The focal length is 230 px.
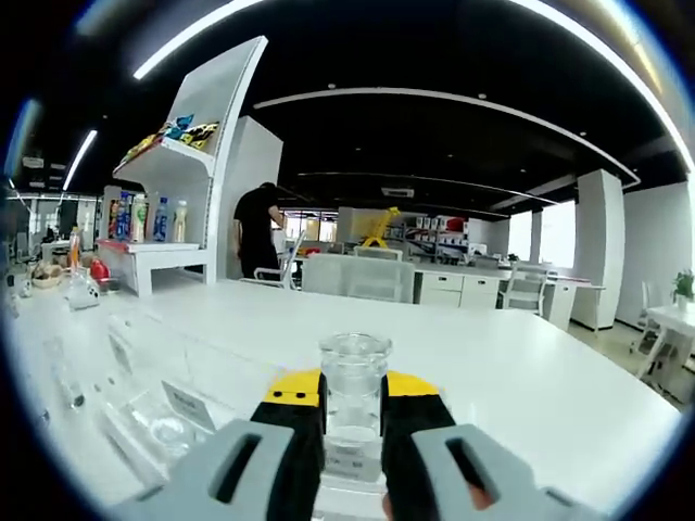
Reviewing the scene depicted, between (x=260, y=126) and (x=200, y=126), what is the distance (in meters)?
2.523

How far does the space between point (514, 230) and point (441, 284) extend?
14.560 feet

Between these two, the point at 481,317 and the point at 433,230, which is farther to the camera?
the point at 433,230

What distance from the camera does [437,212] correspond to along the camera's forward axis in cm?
548.1

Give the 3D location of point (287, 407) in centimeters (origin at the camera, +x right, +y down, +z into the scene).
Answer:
(-2.6, 5.4, 7.0)

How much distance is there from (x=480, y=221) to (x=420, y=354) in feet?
19.243

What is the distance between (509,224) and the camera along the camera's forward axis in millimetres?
4849

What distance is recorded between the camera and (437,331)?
0.561 meters

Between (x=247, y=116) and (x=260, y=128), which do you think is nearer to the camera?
(x=247, y=116)

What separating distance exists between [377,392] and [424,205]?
587.9cm

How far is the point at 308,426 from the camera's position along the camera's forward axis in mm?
61

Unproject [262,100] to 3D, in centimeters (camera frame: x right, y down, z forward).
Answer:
(-127.5, -217.3, 233.4)

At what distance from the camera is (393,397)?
80 millimetres

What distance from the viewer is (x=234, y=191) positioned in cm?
247.7

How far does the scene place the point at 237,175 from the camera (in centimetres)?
248.0

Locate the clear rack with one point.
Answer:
[163,418]

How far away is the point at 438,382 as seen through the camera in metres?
0.323

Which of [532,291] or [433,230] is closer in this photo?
[532,291]
